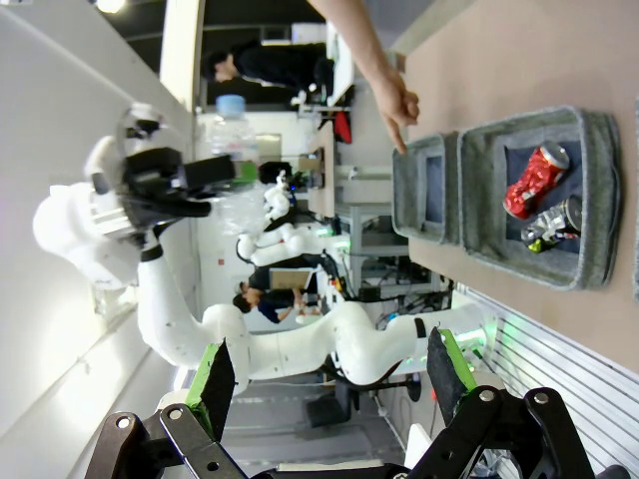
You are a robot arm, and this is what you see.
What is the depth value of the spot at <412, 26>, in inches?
104.6 in
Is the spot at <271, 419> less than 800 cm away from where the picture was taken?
yes
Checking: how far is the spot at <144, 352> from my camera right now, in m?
3.070 m
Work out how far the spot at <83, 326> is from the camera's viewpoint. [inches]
81.7 in
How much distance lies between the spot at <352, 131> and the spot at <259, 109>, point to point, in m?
1.657 m
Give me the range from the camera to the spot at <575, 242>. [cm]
41.8 cm
